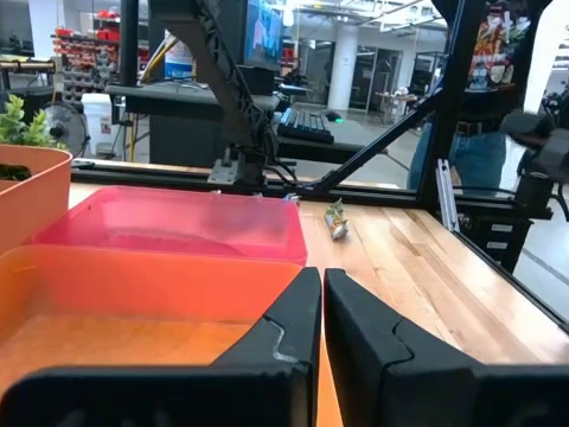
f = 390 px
Depth estimate for the point at (x=18, y=32), please. Answer in millimetres. Number only.
Answer:
3864
From where this photo was taken, how far away is the point at (x=427, y=223) (millimetres)? Number only.
Answer:
677
From this vantage point, how far off is the point at (x=95, y=235) (millimetres)? Number only.
Answer:
462
From this vantage point, how far off is the point at (x=8, y=155) (millimetres)? Number only.
Answer:
433
what depth is the point at (x=373, y=171) at
Answer in millimetres. Number only.
Answer:
823
Camera-to-point at (x=103, y=312) range (millimetres)? Number only.
Answer:
361
Camera distance of the point at (x=127, y=348) (millimetres)? Number only.
Answer:
329
